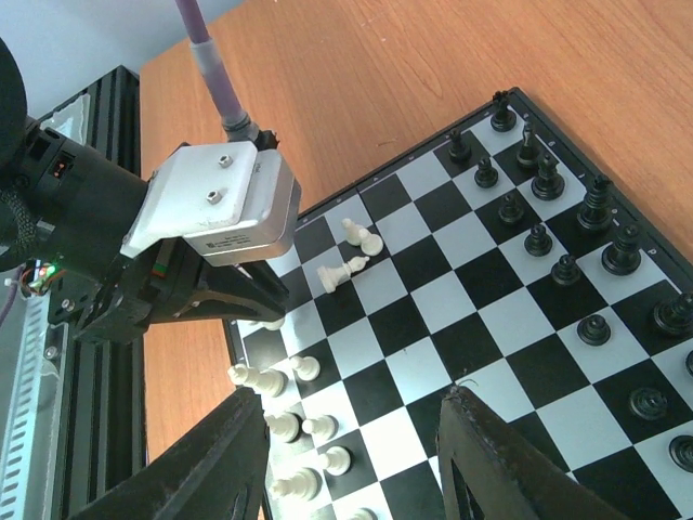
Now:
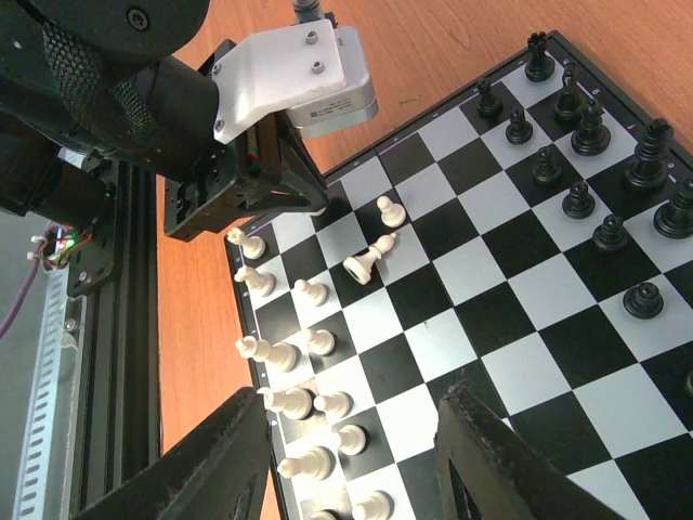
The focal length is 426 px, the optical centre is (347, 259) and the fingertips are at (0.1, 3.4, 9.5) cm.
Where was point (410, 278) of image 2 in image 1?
[390, 309]
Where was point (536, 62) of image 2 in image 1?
[500, 115]
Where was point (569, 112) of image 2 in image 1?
[529, 161]
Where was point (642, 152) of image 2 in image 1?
[590, 200]
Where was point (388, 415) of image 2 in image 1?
[370, 437]
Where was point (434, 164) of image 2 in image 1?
[411, 203]
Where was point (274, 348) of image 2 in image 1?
[262, 374]
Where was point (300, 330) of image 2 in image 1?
[287, 357]
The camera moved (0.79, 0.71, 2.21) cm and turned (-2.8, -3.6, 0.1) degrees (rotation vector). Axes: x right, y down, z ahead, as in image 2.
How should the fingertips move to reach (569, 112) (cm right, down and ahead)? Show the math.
Match in image 1: (529, 161)
Lens distortion: small
Without the rotation = (529, 161) rotated by (2.8, 3.6, -0.1) degrees = (564, 135)
Shift in y = 135 - 112 = 23 px
Pixels from centre = 135 - 259 = -124 px
Depth = (focal length * move down - pixels from centre * move ahead) / shift = (426 * 0.71 - (-124) * 2.21) / 23 = (302.46 - (-274.04)) / 23 = 576.5 / 23 = 25.1 cm
Right of the camera ≈ 13.3 cm
Down from the camera ≈ -8.7 cm
Offset = (right, down, depth) - fingertips = (13.3, -8.7, 25.1) - (0.1, 3.4, 9.5) = (13.2, -12.1, 15.6) cm
Between the fingers? no
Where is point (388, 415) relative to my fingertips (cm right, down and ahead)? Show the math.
Match in image 1: (370, 437)
Lens distortion: small
Without the rotation = (370, 437) rotated by (2.8, 3.6, -0.1) degrees = (397, 414)
Shift in x = 397 - 388 = 9 px, too small to triangulate
Depth ≈ 23.5 cm
Right of the camera = (x - centre x) * depth / focal length = (388 - 347) * 23.5 / 426 = 2.3 cm
Down from the camera = (y - centre y) * depth / focal length = (415 - 259) * 23.5 / 426 = 8.6 cm
Offset = (right, down, depth) - fingertips = (2.3, 8.6, 23.5) - (0.1, 3.4, 9.5) = (2.2, 5.2, 14.0) cm
Between the fingers? no
